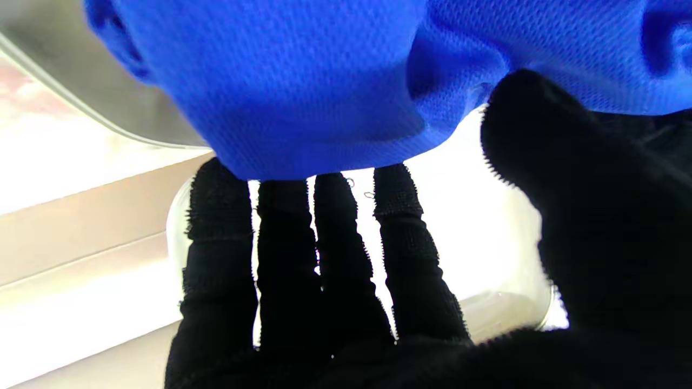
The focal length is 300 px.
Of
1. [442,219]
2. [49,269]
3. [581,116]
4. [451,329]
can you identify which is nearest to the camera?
[581,116]

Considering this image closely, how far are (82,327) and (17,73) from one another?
0.20 m

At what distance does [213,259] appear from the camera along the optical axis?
9.5 centimetres

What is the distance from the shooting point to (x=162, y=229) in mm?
277

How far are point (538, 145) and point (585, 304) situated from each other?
0.110ft

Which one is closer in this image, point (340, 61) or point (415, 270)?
point (340, 61)

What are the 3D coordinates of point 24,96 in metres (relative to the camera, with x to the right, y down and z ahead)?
(-0.202, -0.061, 0.180)

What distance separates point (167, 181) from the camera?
29.1cm

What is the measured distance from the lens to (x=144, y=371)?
252 mm

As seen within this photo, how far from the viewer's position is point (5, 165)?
0.23 metres

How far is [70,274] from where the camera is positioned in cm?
24.6

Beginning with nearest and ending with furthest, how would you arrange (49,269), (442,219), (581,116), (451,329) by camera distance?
(581,116), (451,329), (49,269), (442,219)

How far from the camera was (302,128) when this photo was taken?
8.2 centimetres

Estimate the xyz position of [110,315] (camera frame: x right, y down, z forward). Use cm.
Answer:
(-20.5, 10.5, 25.2)

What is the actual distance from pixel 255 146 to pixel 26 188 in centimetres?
30.5

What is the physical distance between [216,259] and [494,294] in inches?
14.62

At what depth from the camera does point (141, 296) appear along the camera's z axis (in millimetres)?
262

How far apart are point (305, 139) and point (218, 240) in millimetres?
45

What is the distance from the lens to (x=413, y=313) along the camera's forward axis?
0.09 metres

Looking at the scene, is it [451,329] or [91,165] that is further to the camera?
[91,165]

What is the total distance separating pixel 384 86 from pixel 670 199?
60mm

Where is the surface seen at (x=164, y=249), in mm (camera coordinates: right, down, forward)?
(-170, 51, 273)
